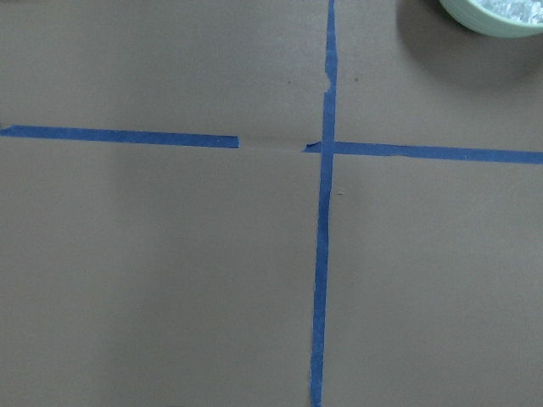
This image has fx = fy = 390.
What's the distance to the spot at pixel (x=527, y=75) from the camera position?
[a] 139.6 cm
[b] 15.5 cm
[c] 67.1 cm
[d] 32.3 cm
d
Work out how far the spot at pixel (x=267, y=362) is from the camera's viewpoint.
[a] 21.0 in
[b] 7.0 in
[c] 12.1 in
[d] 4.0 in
c
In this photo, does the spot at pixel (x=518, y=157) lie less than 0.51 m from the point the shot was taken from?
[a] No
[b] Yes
b
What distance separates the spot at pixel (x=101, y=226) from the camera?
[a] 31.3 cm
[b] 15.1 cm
a
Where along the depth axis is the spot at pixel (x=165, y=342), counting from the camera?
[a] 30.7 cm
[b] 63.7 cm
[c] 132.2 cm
a
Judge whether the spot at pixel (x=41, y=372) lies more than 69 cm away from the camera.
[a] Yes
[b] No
b
